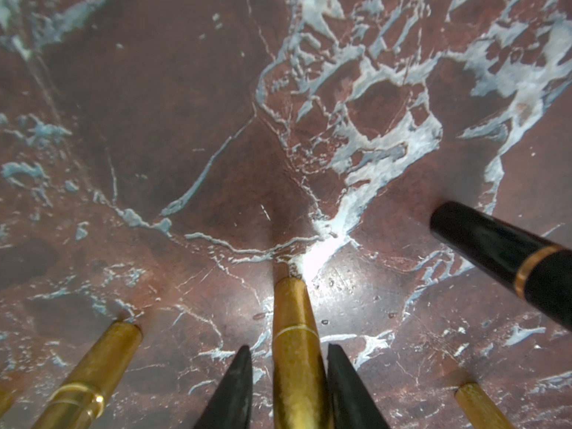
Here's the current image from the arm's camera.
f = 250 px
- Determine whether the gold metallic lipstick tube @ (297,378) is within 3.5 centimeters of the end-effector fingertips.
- Yes
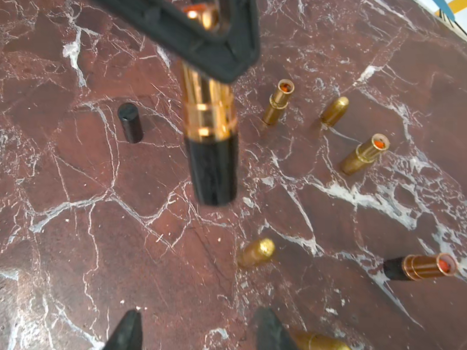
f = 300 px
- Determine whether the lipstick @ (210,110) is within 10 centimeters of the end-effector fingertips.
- Yes
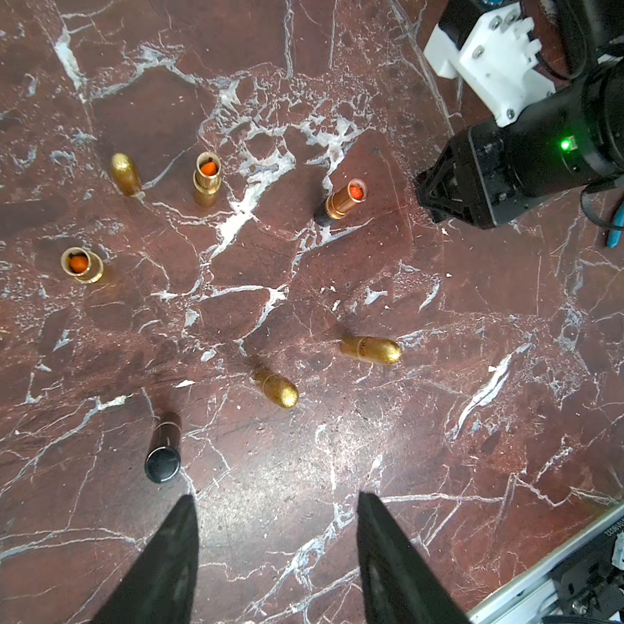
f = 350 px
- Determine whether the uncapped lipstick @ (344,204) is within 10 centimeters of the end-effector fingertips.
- No
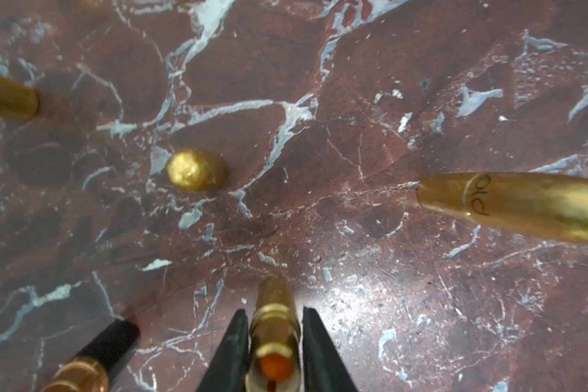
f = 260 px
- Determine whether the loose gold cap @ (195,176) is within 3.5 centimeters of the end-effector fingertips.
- No
